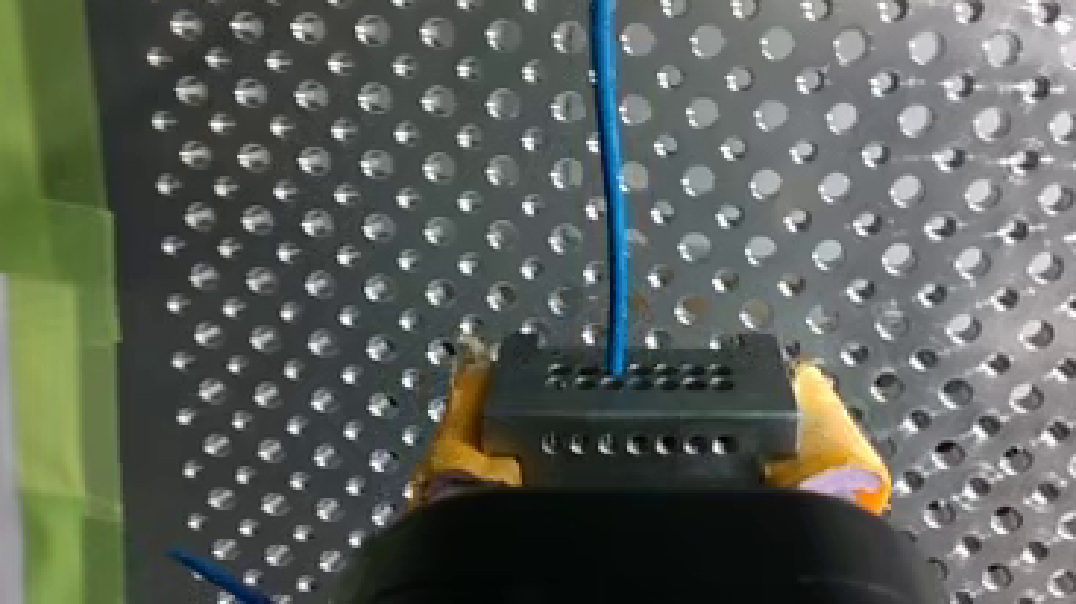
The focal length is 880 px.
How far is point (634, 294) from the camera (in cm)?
27.3
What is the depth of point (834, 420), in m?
0.12
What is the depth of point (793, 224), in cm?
26.4
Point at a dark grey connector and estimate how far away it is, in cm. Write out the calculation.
Pixel: (637, 403)
Edge pixels: (482, 411), (796, 411)
Span in pixels = 796 − 482 = 314 px
True span ≈ 4.0 cm
Depth = focal length × true span / span in pixels = 880 × 4.0 / 314 = 11.2 cm
